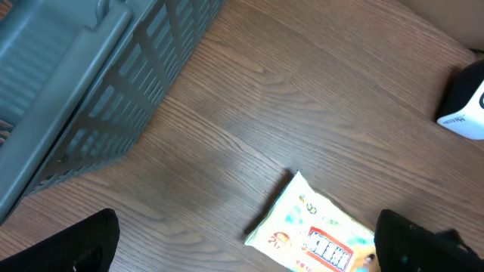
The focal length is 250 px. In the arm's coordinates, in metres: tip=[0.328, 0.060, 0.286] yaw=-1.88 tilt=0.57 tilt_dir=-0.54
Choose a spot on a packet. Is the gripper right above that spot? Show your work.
Packet: at (308, 235)
Going straight down, the gripper lands at: (214, 177)
Offset right in the picture ≈ 0.148 m
Offset up in the picture ≈ -0.090 m
Picture right, in the arm's axes = (cos(yaw), sin(yaw)) = (cos(-1.88), sin(-1.88)) = (-0.304, -0.953)
Picture up, in the arm's axes = (-sin(yaw), cos(yaw)) = (0.953, -0.304)
Move = offset right · picture right + offset up · picture up = 0.148 · (-0.304, -0.953) + (-0.090) · (0.953, -0.304) = (-0.131, -0.114) m
Target = tip + move = (0.328, 0.060) + (-0.131, -0.114) = (0.197, -0.054) m
Length of the move = √((-0.131)² + (-0.114)²) = 0.174 m
Lined up (within 0.02 m)? 0.174 ≥ 0.02, so no
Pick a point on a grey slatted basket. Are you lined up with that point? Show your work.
Grey slatted basket: at (83, 91)
Going straight down, the gripper lands at: (214, 177)
Offset right in the picture ≈ -0.082 m
Offset up in the picture ≈ 0.062 m
Picture right, in the arm's axes = (cos(yaw), sin(yaw)) = (cos(-1.88), sin(-1.88)) = (-0.304, -0.953)
Picture up, in the arm's axes = (-sin(yaw), cos(yaw)) = (0.953, -0.304)
Move = offset right · picture right + offset up · picture up = -0.082 · (-0.304, -0.953) + 0.062 · (0.953, -0.304) = (0.084, 0.059) m
Target = tip + move = (0.328, 0.060) + (0.084, 0.059) = (0.412, 0.119) m
Length of the move = √(0.084² + 0.059²) = 0.103 m
Lined up (within 0.02 m)? 0.103 ≥ 0.02, so no
